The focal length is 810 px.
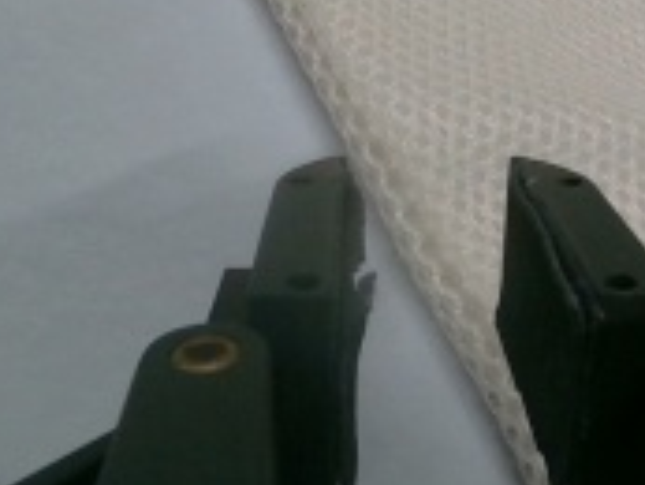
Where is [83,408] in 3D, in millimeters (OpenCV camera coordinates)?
(-35, 24, 123)

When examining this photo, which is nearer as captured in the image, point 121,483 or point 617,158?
point 121,483

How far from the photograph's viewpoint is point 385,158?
153mm

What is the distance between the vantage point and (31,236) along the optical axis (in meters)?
0.130

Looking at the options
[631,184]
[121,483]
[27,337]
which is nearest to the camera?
[121,483]

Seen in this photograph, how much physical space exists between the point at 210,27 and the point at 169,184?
0.115 ft

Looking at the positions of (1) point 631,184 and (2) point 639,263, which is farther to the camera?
(1) point 631,184

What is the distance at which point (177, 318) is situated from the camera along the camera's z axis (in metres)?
0.133

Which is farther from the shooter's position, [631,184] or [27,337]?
[631,184]

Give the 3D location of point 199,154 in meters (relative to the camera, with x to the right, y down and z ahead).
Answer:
(-0.022, -0.016, 0.146)

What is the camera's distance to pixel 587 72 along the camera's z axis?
182 mm

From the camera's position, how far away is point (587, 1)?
19.2cm

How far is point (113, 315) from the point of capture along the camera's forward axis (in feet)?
0.425

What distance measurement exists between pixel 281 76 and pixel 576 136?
6.5cm

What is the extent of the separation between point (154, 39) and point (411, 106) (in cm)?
5.2

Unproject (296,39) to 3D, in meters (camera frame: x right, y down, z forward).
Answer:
(-0.005, -0.041, 0.160)

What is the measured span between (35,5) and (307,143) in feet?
0.181

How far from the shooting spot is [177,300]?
5.29 inches

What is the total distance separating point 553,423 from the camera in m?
0.082

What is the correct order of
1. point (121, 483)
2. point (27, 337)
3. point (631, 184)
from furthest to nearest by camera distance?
point (631, 184)
point (27, 337)
point (121, 483)

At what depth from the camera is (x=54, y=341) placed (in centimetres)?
12.5

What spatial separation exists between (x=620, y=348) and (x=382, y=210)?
0.259 feet
